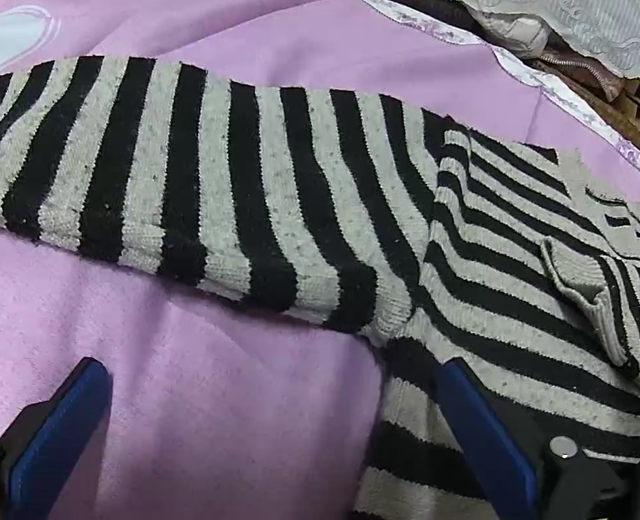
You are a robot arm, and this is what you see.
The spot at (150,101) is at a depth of 6.6 in.
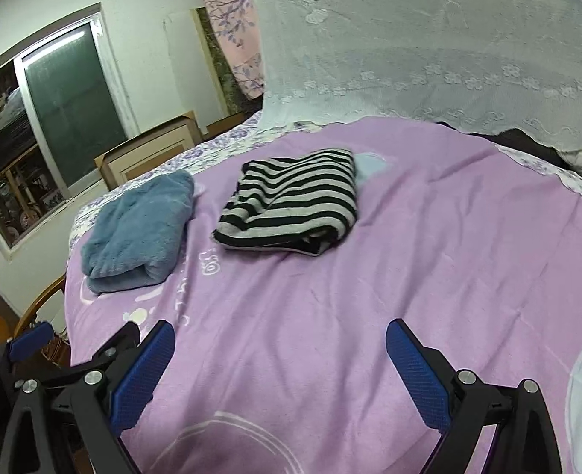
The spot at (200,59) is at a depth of 52.3 in.
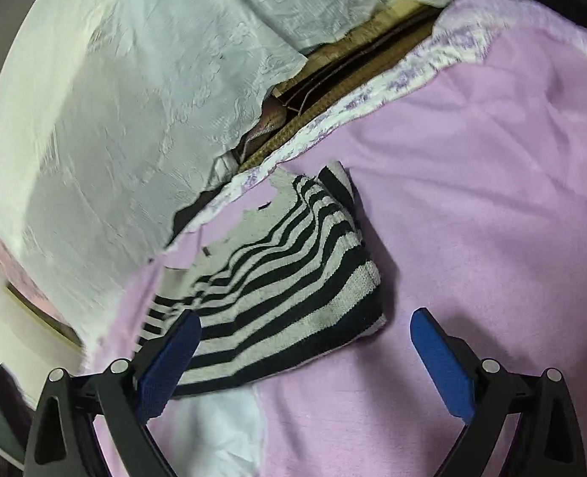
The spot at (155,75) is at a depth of 18.6 in.
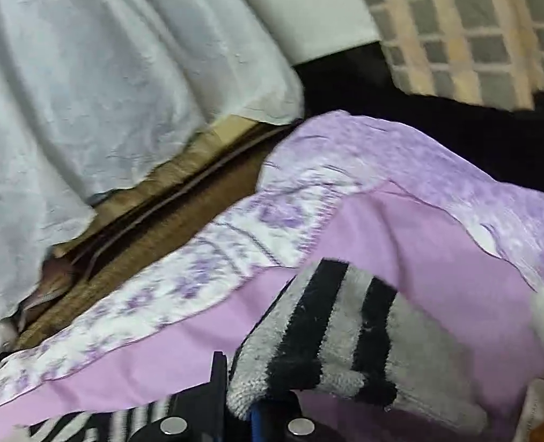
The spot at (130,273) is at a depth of 20.2 in.
